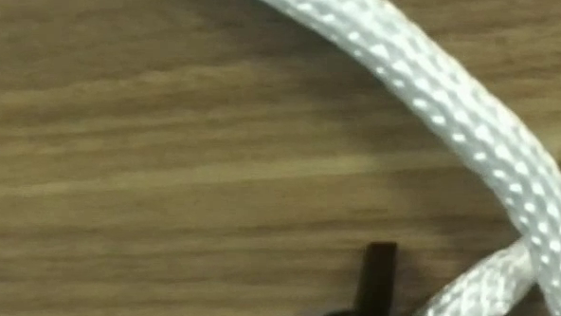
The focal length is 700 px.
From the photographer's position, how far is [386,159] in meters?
0.162

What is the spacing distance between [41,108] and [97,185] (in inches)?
0.83

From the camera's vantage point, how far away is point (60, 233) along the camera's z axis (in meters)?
0.174

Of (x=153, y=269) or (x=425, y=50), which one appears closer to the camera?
(x=425, y=50)

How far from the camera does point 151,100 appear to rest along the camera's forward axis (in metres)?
0.165

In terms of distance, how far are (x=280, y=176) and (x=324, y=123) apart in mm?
16

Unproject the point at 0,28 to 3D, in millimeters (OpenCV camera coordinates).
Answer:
(-61, -28, 166)

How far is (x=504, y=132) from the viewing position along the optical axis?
13.7 centimetres

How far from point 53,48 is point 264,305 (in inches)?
3.01

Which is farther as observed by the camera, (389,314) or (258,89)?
(258,89)

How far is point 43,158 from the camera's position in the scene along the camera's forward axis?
6.72 inches

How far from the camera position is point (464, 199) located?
161 millimetres

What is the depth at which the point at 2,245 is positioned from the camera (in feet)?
0.577

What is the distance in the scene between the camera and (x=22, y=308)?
17.9cm

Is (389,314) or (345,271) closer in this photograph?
(389,314)

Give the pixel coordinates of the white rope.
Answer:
(420, 77)

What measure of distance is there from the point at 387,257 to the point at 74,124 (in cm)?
7.8

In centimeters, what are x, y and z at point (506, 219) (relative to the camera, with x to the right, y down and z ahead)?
(5.4, 1.5, 16.1)
